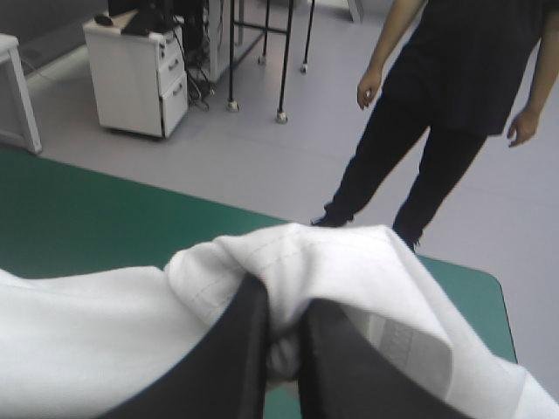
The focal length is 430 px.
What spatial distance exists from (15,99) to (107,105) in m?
0.458

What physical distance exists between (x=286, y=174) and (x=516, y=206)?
1240 mm

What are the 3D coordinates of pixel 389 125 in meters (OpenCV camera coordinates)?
(0.359, -0.208, 1.403)

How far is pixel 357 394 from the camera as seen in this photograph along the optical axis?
0.066 meters

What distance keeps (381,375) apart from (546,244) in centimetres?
239.5

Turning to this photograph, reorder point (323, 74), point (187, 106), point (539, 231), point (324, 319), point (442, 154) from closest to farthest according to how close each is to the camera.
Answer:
1. point (324, 319)
2. point (442, 154)
3. point (539, 231)
4. point (187, 106)
5. point (323, 74)

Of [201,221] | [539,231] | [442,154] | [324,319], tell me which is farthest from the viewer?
[539,231]

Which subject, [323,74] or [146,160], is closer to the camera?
[146,160]

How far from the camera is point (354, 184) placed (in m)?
1.643

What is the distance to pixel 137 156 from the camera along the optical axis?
2342 millimetres

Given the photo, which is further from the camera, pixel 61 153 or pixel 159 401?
pixel 61 153

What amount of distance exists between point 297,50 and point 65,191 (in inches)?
132.54

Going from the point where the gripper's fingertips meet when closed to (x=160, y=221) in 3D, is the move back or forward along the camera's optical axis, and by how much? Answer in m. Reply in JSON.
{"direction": "forward", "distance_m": 0.719}

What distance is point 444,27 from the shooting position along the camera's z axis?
1125 mm

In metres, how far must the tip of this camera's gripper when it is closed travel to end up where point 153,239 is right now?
0.721

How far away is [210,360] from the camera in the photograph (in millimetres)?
76

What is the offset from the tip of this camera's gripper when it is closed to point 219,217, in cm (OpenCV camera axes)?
(-12.1, 2.6, 74.9)

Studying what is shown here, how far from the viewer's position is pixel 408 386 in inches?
2.70

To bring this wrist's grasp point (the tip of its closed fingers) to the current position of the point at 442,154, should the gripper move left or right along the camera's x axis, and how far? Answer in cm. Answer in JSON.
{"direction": "right", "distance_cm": 53.6}

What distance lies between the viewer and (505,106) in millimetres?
1241

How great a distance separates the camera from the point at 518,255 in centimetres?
200.8

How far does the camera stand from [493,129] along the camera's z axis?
1.279 m

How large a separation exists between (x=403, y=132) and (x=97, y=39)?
66.65 inches

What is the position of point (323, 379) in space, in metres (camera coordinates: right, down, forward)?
(0.007, 0.031, 0.070)

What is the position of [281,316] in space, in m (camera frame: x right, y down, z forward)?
(0.001, 0.030, 0.101)

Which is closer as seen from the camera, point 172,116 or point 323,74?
point 172,116

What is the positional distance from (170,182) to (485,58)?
155.0 centimetres
